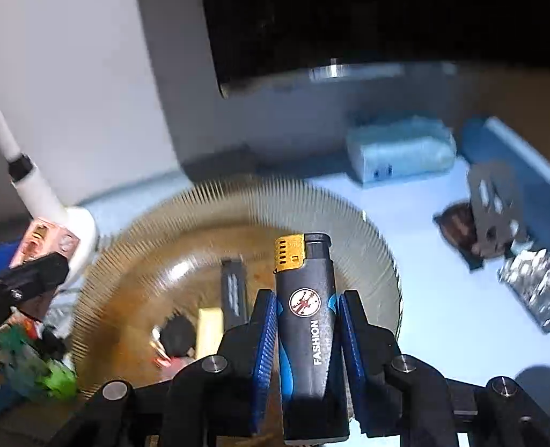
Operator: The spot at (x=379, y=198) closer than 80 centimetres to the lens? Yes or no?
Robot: yes
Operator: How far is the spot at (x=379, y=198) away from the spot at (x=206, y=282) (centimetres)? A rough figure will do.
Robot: around 23 centimetres
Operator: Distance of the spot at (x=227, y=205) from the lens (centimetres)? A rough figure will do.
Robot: around 35 centimetres
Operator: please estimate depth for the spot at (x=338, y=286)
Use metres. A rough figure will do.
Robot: around 0.31 metres
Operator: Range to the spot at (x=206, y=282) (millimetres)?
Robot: around 337 millimetres
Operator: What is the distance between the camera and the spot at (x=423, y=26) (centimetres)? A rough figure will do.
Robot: around 25 centimetres
